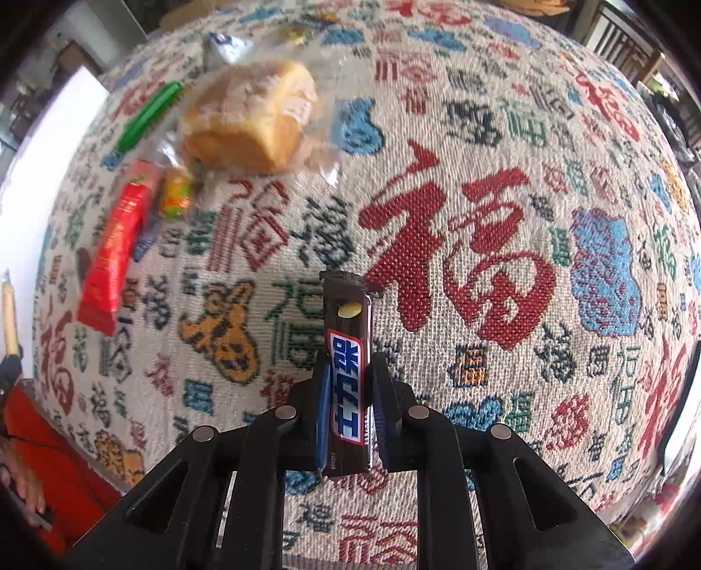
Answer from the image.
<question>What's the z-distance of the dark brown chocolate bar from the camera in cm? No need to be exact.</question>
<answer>11 centimetres</answer>
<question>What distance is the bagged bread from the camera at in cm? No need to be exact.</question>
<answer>11 centimetres</answer>
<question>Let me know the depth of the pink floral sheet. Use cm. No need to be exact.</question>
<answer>not in this picture</answer>
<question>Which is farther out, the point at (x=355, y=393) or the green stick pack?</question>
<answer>the green stick pack</answer>
